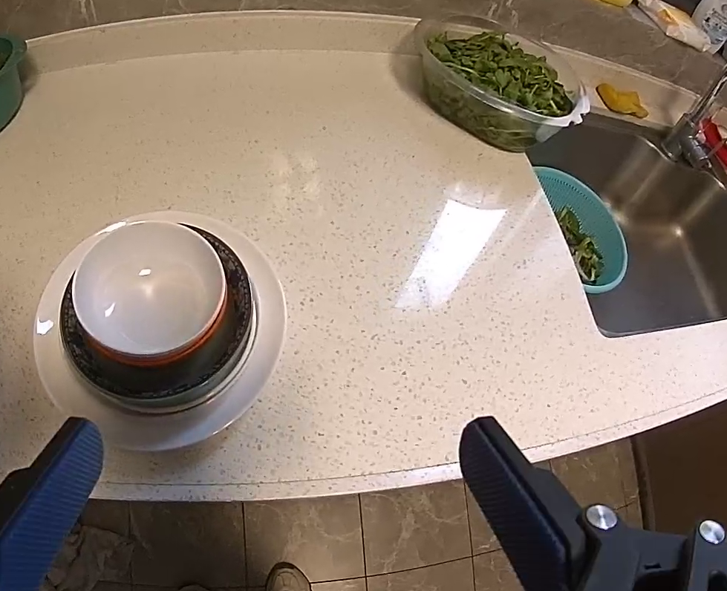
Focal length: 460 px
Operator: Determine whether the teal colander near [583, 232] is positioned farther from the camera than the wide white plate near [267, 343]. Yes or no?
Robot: Yes
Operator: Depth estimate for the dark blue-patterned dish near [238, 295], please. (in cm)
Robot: Estimated at 33.1 cm.
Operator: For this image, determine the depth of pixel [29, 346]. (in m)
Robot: Somewhere near 0.335 m.
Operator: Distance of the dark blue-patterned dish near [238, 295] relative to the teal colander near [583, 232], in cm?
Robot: 74.1 cm or so.
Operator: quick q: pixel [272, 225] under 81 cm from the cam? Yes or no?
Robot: Yes
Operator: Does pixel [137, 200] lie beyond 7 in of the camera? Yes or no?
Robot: Yes
